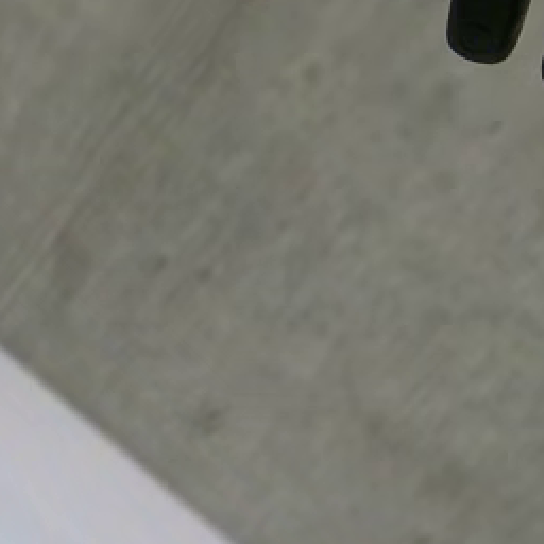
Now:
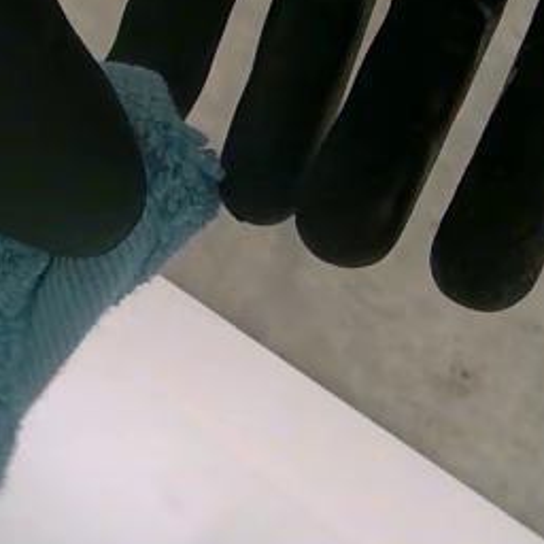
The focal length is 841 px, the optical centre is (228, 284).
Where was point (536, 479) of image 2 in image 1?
[265, 515]
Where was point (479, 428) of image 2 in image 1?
[220, 464]
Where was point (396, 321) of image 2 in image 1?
[155, 358]
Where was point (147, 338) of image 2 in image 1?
out of view
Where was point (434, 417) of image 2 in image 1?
[181, 451]
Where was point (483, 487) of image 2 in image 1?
[218, 520]
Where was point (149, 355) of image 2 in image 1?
out of view
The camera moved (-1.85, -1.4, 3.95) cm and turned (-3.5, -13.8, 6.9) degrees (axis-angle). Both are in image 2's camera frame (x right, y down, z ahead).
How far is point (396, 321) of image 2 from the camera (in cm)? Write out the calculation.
Same point in image 1: (155, 358)
Lens distortion: small
Corrected for the turn = (155, 358) rotated by (3.5, 13.8, -6.9) degrees = (365, 303)
Shift in x = 365 - 396 = -31 px
Pixels from centre = 365 - 228 = 137 px
Depth = (focal length × move right - pixels from centre × move ahead) / shift = (841 × (-1.85) - 137 × 3.95) / (-31) = (-1555.85 - 541.15) / (-31) = -2097 / (-31) = 67.6 cm
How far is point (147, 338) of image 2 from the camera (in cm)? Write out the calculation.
Same point in image 1: out of view, so can't triangulate
Estimated depth ≈ 66.7 cm
